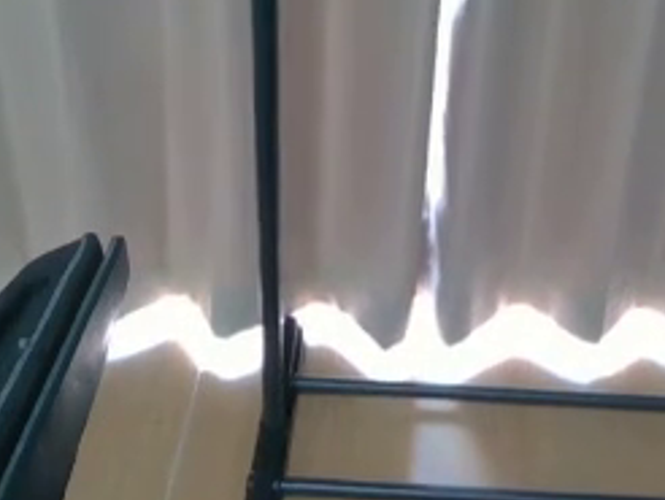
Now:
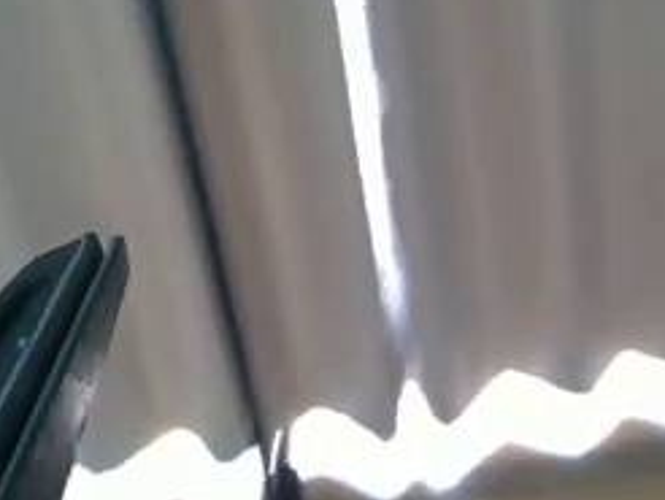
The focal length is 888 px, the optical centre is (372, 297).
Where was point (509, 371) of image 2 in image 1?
[523, 306]
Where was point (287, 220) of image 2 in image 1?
[342, 92]
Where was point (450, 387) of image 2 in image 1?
[463, 308]
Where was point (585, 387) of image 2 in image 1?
[593, 336]
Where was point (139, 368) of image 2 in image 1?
[161, 212]
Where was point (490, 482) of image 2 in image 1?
[486, 399]
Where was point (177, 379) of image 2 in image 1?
[197, 231]
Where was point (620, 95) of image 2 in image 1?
out of view
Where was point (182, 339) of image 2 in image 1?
[211, 191]
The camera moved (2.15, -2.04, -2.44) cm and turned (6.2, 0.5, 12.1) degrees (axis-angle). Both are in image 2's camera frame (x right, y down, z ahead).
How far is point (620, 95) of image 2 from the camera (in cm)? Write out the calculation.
Same point in image 1: out of view, so can't triangulate
Depth by eye ~ 100.9 cm
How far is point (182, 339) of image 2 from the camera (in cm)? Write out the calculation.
Same point in image 1: (211, 191)
Lens distortion: small
Without the rotation = (211, 191) rotated by (-6.2, -0.5, -12.1) degrees = (195, 323)
Disparity in y = 323 - 339 = -16 px
Pixels from centre = 323 - 297 = 26 px
Depth = (focal length * move down - pixels from centre * move ahead) / disparity = (888 * (-2.04) - 26 * (-2.44)) / (-16) = (-1811.52 - (-63.44)) / (-16) = -1748.08 / (-16) = 109.3 cm
